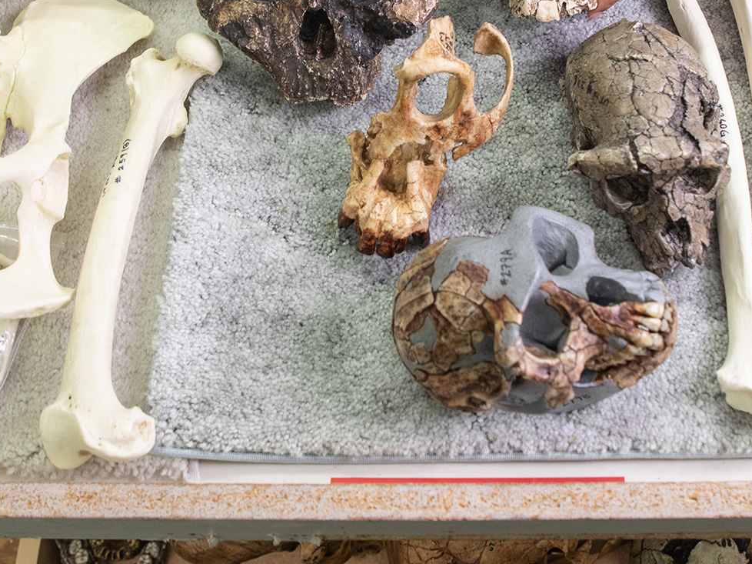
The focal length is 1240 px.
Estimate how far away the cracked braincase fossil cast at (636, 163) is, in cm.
80.9
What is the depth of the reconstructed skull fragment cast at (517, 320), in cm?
72.8
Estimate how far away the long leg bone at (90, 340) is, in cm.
81.8
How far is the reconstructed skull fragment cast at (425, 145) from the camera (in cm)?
83.1
